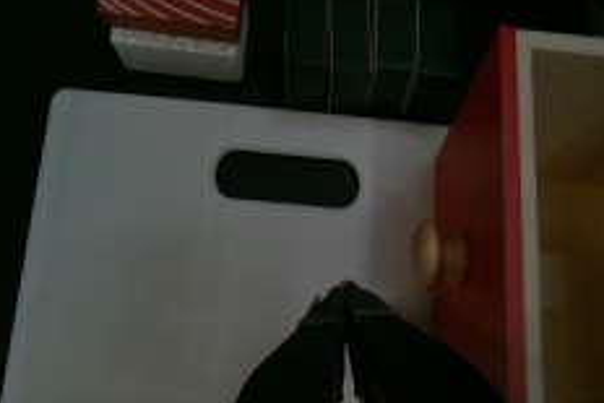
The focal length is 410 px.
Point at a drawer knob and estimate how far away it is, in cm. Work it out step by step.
Location: (438, 258)
Edges: (412, 256), (467, 256)
Apparent size = 467 - 412 = 55 px
Physical size ≈ 2.4 cm
Depth = focal length · physical size / apparent size = 410 · 2.4 / 55 = 17.9 cm
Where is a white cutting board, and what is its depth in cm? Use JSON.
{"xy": [147, 292], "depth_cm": 22.0}
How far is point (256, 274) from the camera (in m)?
0.224
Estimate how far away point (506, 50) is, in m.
0.151
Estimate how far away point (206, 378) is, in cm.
21.3
